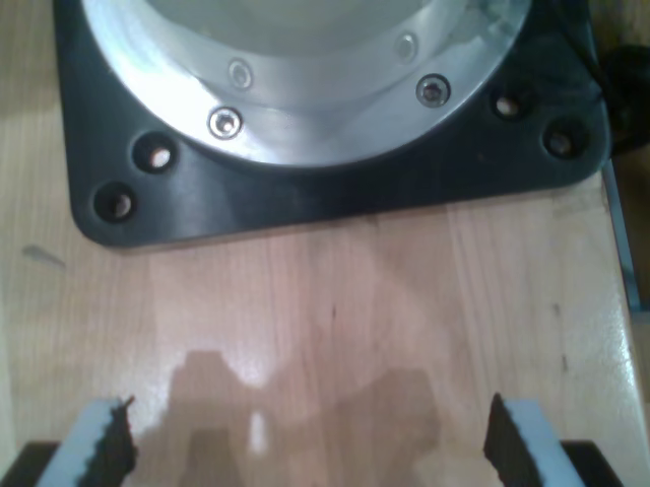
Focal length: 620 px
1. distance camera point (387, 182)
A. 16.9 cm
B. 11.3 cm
A
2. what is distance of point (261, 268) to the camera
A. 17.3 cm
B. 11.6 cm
A
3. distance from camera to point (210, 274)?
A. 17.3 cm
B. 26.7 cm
A
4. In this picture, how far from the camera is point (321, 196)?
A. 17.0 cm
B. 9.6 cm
A
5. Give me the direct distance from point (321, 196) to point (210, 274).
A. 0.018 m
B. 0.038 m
B
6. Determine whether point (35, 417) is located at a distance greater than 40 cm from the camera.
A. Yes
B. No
B
